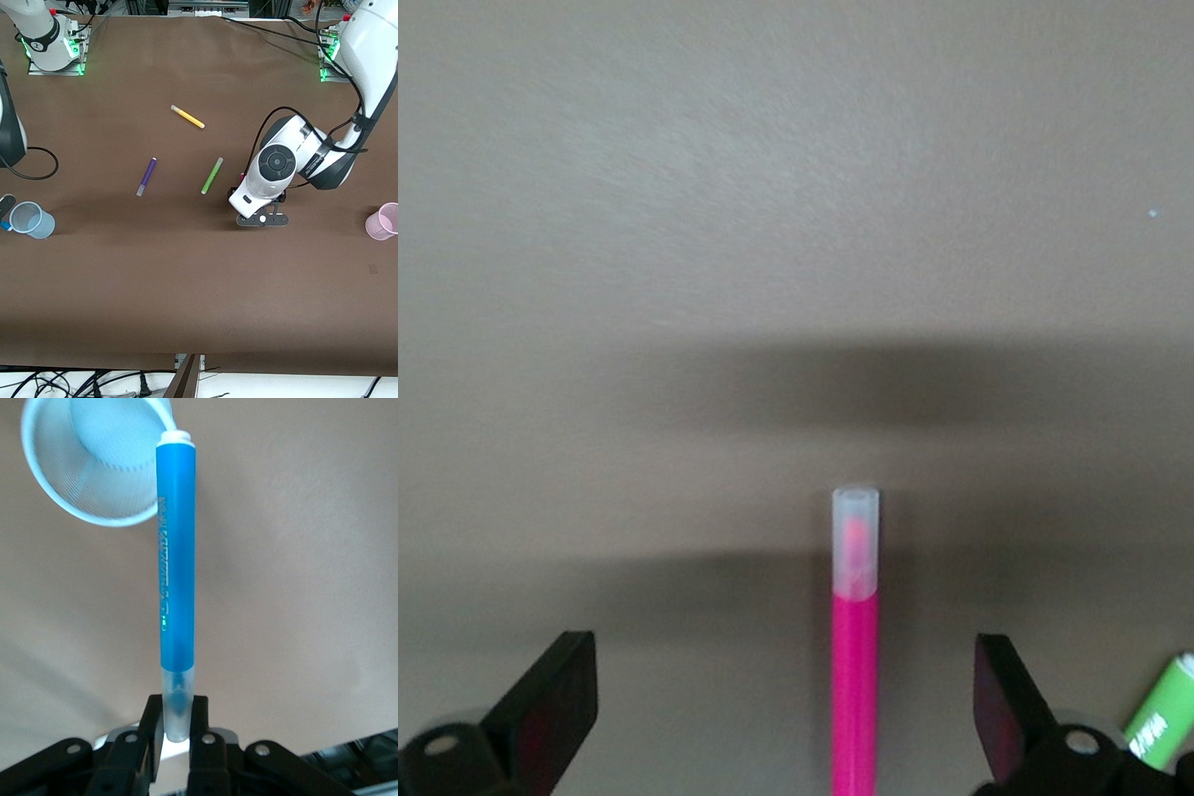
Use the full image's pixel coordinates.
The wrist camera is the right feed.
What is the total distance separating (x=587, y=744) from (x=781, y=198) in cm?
20.9

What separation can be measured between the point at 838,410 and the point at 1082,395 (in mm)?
80

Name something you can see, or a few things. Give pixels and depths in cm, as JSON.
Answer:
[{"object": "lime-green pen", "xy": [1171, 708], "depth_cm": 21.4}, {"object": "pink marker", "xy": [854, 666], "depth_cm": 22.1}]

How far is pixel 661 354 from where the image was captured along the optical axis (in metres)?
0.210

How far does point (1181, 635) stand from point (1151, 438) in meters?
0.076

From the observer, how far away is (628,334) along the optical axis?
0.688ft

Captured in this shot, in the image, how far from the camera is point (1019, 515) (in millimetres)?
215

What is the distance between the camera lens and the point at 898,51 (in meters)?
0.189

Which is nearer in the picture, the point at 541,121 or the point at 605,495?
the point at 541,121

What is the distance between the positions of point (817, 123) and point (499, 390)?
0.437 feet

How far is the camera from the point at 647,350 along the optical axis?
0.210m

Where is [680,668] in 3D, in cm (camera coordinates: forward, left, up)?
(23.3, 4.2, -9.8)

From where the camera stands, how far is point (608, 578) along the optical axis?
227 millimetres

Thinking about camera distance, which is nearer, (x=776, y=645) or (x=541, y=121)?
(x=541, y=121)

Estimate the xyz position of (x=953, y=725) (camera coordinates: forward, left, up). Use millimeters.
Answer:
(233, -58, -121)

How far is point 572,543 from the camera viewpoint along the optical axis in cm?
22.5

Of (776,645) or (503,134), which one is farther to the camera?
(776,645)

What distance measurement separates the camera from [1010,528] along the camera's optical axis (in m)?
0.216
